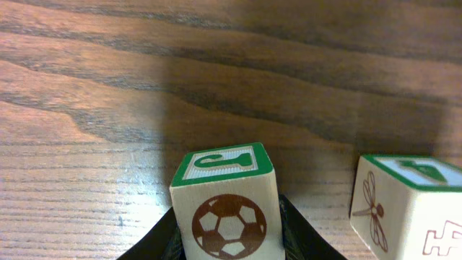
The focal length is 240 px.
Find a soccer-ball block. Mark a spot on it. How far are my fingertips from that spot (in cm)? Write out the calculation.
Where the fingertips would meet: pixel (228, 215), depth: about 9.5 cm
Soccer-ball block: pixel (224, 191), depth: about 6.6 cm
Forward = object depth - fingertip depth = 6.6 - 9.5 = -2.9 cm
Right of the fingertips: about -0.1 cm
Down from the fingertips: about -1.7 cm
Distance = sqrt(forward^2 + right^2 + down^2) = sqrt((-2.9)^2 + (-0.1)^2 + (-1.7)^2) = 3.4 cm
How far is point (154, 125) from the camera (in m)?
0.091
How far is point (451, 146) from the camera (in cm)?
9.1
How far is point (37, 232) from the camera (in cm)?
10.3
